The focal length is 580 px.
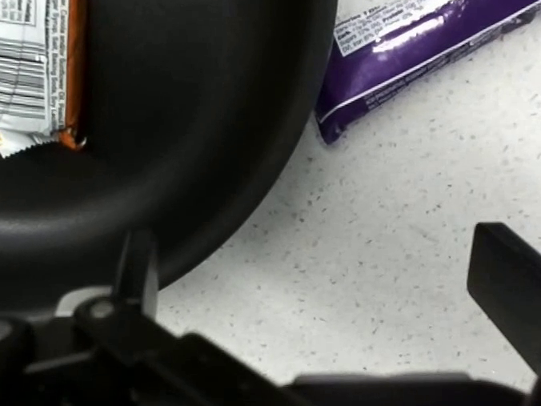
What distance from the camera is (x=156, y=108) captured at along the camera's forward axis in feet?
0.847

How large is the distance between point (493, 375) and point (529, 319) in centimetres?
23.5

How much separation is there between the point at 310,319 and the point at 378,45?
15.6 centimetres

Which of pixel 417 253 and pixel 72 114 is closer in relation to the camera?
pixel 72 114

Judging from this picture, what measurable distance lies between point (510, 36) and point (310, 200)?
114mm

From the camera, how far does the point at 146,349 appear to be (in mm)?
97

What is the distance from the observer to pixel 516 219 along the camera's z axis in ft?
1.011

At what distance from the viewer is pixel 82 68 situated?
0.239m

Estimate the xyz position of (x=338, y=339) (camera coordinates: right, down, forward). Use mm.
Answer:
(36, 76, 333)

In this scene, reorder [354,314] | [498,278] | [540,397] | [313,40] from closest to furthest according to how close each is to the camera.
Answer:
[540,397] → [498,278] → [313,40] → [354,314]

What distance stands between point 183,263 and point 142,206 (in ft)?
0.155

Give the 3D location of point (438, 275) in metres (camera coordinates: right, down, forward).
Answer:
(0.086, 0.037, 0.319)

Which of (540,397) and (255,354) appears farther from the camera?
(255,354)

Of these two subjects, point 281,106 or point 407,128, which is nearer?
point 281,106

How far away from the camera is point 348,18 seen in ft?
0.799

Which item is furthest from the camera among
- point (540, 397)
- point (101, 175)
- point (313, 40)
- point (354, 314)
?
point (354, 314)

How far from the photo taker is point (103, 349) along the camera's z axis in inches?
3.97

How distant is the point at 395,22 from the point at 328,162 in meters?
0.077

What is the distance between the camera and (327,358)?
33.8cm

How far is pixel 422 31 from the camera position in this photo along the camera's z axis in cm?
23.1

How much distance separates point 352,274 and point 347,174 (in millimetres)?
57

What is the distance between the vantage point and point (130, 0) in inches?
9.43

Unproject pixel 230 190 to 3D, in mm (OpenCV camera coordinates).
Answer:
(-16, -5, 235)
